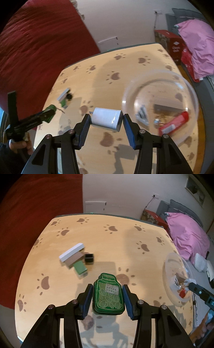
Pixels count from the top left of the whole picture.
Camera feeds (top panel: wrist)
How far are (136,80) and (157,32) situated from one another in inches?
53.37

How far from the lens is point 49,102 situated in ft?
1.45

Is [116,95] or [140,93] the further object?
[116,95]

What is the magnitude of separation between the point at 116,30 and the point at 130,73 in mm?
1448

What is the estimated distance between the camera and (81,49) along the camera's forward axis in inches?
38.83

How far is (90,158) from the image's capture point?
0.614 ft

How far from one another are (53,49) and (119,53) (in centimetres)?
61.3

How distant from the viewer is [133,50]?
15.00 inches

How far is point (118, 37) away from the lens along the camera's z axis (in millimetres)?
1333

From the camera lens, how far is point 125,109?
0.23 meters

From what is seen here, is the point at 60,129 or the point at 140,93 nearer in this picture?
the point at 140,93

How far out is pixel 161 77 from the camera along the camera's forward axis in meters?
0.24

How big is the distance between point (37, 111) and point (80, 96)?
1.294ft

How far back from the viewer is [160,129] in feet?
0.48

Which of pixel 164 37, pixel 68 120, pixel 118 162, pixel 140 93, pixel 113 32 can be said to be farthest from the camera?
pixel 113 32

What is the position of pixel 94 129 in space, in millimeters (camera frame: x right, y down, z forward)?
(-41, 109, 238)

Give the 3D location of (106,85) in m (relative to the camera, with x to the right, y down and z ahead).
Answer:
(-0.003, -0.034, 0.317)
